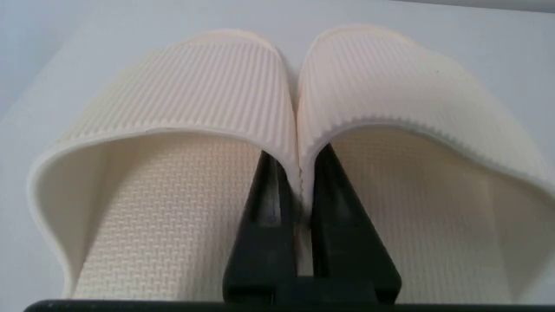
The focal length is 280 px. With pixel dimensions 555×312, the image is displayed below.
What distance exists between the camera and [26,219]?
0.153 m

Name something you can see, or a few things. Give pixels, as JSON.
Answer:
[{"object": "cream slippers", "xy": [173, 113]}]

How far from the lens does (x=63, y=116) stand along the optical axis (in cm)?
19.9
